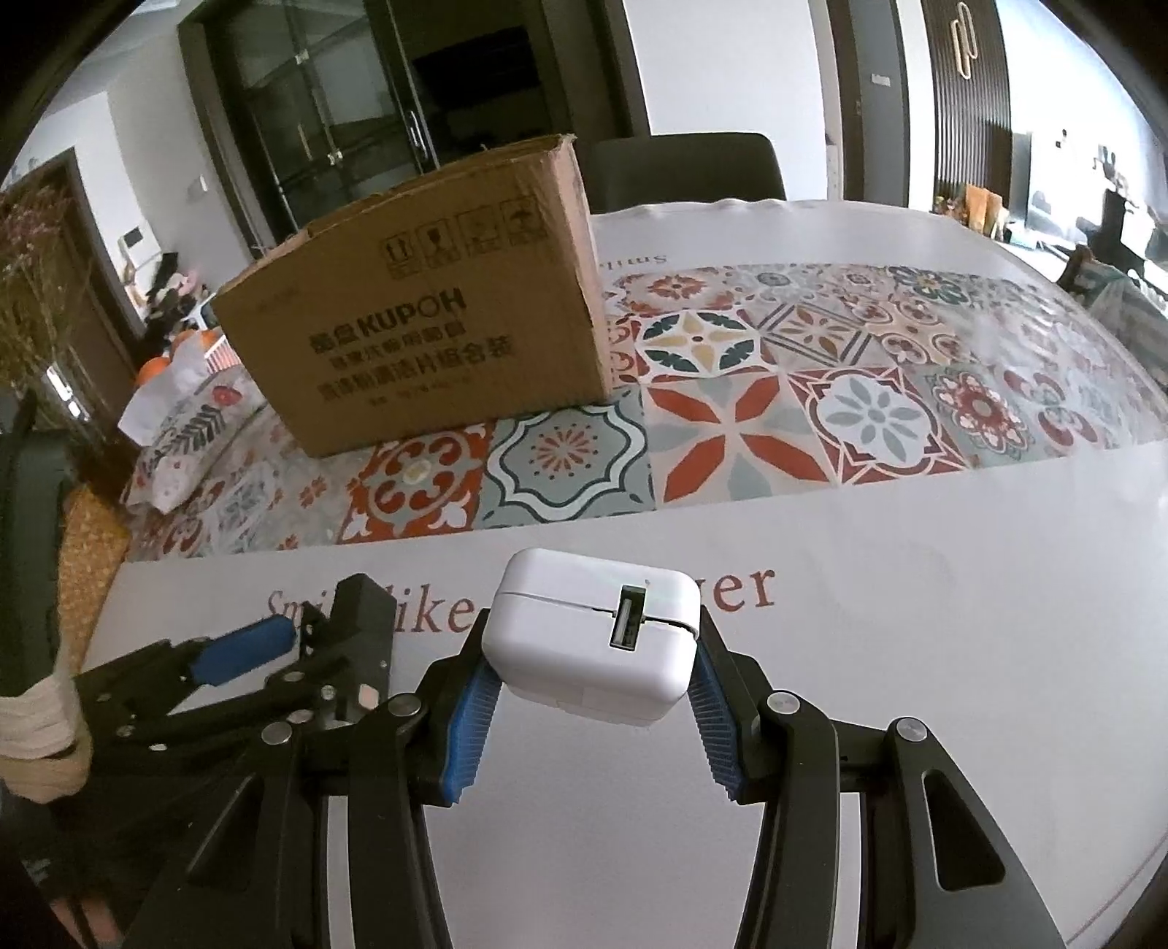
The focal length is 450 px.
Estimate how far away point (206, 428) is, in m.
0.327
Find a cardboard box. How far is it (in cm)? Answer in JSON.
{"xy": [444, 301], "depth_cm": 20.3}
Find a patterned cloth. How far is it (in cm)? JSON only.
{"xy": [785, 377], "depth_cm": 25.1}
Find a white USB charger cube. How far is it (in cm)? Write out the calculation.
Position in the image: (590, 637)
Opposite edges: (488, 620), (694, 654)
Apparent size = sqrt((694 - 488)**2 + (654 - 620)**2) = 209 px
Real size ~ 4.1 cm
Depth = focal length * real size / apparent size = 450 * 4.1 / 209 = 8.8 cm
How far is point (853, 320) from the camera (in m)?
0.283
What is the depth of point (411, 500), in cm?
24.2
